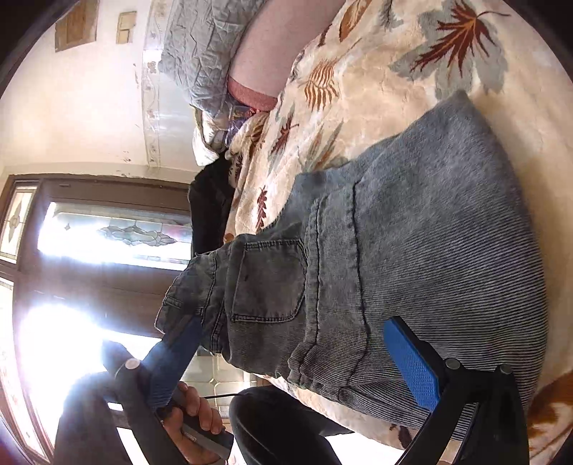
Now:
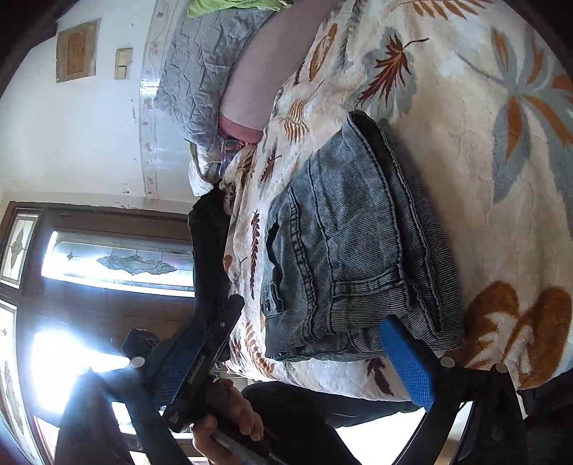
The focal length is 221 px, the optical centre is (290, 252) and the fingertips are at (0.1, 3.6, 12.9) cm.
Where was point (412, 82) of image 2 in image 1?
[500, 56]
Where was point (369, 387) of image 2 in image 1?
[389, 438]
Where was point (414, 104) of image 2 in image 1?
[507, 84]
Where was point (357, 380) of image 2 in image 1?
[374, 427]
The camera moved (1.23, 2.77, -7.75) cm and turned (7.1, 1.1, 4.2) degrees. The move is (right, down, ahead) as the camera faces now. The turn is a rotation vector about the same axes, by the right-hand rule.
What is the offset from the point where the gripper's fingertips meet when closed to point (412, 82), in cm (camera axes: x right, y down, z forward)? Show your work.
Match in image 1: (500, 56)
Lens distortion: too large to triangulate
Estimated depth: about 13.8 cm
Right of the camera: about 11.7 cm
Down from the camera: about -16.2 cm
Offset = (right, down, depth) - fingertips = (11.7, -16.2, 13.8) - (0.1, 3.6, 12.9) = (11.6, -19.8, 0.9) cm
Is that point where the fingertips would close? no
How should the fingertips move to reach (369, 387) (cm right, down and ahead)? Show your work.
Match in image 1: (389, 438)
Lens distortion: too large to triangulate
Estimated depth: about 17.7 cm
Right of the camera: about 7.8 cm
Down from the camera: about 13.3 cm
Offset = (right, down, depth) - fingertips = (7.8, 13.3, 17.7) - (0.1, 3.6, 12.9) = (7.7, 9.7, 4.8) cm
Is that point where the fingertips would close? no
